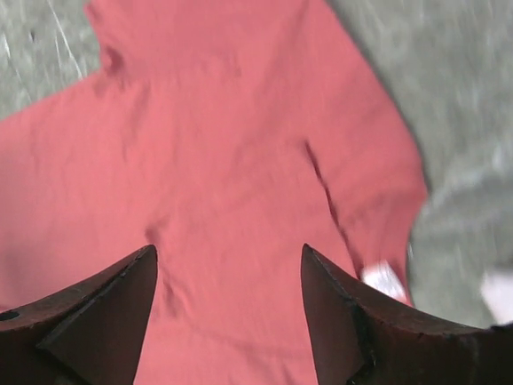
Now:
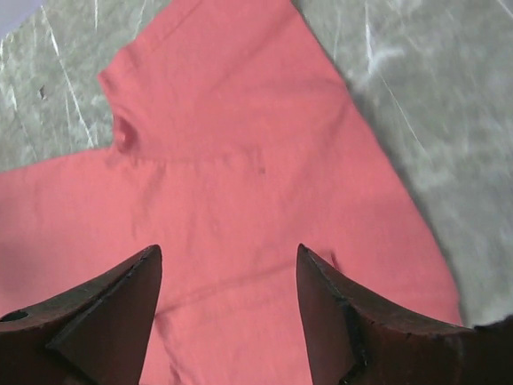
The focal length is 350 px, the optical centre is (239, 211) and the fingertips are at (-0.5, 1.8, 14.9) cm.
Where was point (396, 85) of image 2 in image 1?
out of view
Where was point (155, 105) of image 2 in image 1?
[138, 28]
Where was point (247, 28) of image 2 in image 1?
out of view
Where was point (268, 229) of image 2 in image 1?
[247, 127]
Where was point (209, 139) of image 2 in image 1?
[188, 50]
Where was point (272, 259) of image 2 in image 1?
[251, 155]
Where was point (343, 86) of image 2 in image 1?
out of view
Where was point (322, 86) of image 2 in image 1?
out of view
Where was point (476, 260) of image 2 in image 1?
[436, 125]
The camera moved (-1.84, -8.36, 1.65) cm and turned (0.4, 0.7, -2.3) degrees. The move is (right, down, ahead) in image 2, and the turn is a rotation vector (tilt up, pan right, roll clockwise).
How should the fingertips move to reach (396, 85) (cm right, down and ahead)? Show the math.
Same point in image 1: out of view, so can't triangulate
Depth by eye ≈ 23.3 cm
Right of the camera = (x - centre x) × depth / focal length = (396 - 239) × 23.3 / 350 = 10.5 cm
Down from the camera = (y - centre y) × depth / focal length = (85 - 211) × 23.3 / 350 = -8.4 cm
From the fingertips = (right, down, depth) - fingertips = (10.5, -8.4, 23.3) - (-0.5, 1.8, 14.9) = (11.0, -10.2, 8.4) cm
Would closing now pinch that exact spot? no
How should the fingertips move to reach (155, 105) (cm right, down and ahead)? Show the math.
Same point in image 1: (138, 28)
Lens distortion: small
With the camera's turn undone = (138, 28) rotated by (-0.4, -0.7, 2.3) degrees = (141, 26)
Parallax in y = 26 - 105 = -79 px
Pixels from centre = 26 - 211 = -185 px
Depth = (focal length × move down - pixels from centre × move ahead) / parallax = (350 × (-8.36) - (-185) × 1.65) / (-79) = (-2926 - (-305.25)) / (-79) = -2620.75 / (-79) = 33.2 cm
Right of the camera = (x - centre x) × depth / focal length = (155 - 239) × 33.2 / 350 = -8.0 cm
Down from the camera = (y - centre y) × depth / focal length = (105 - 211) × 33.2 / 350 = -10.1 cm
From the fingertips = (right, down, depth) - fingertips = (-8.0, -10.1, 33.2) - (-0.5, 1.8, 14.9) = (-7.5, -11.9, 18.3) cm
Would closing now pinch that exact spot? no
